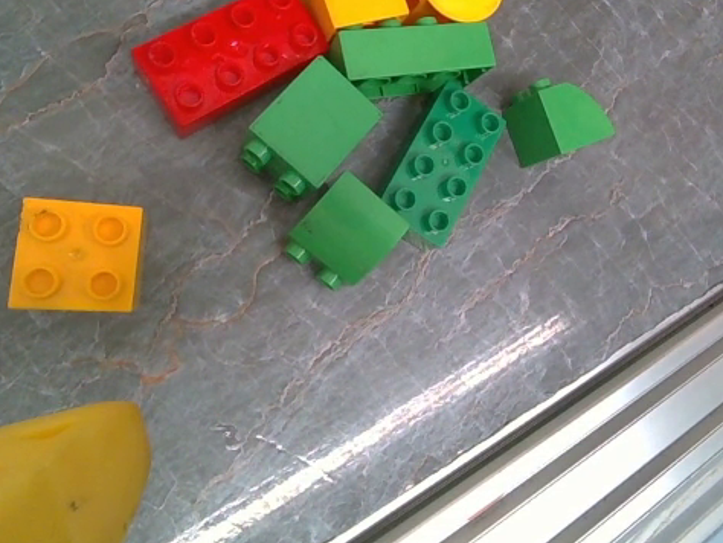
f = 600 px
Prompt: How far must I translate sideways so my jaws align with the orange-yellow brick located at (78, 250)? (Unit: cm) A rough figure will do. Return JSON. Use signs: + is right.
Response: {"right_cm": -10}

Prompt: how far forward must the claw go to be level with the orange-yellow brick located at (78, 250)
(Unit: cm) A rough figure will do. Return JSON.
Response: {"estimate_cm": 8}

